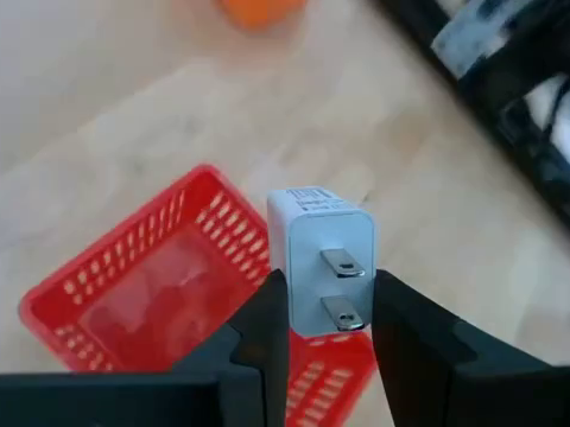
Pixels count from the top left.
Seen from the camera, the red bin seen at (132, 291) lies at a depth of 0.228 metres.
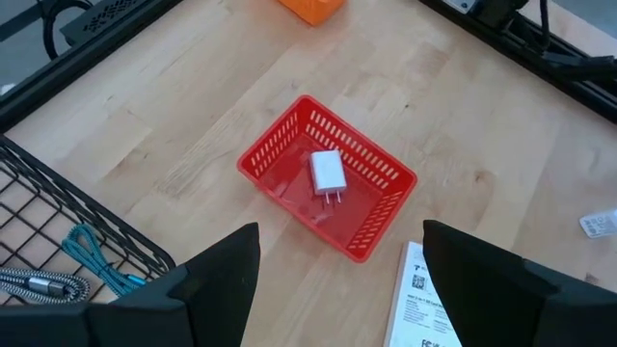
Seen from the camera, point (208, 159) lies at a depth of 0.354 metres.
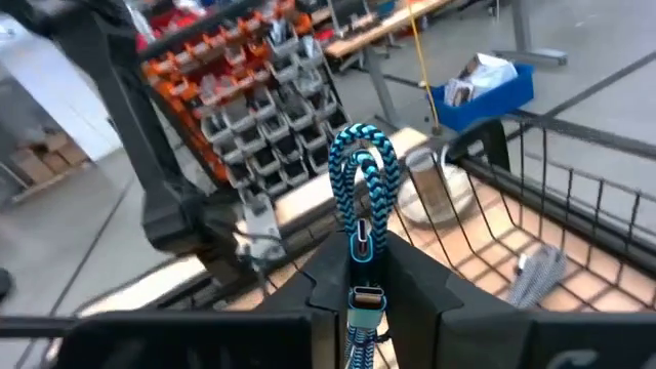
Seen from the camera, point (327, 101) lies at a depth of 2.062 metres.
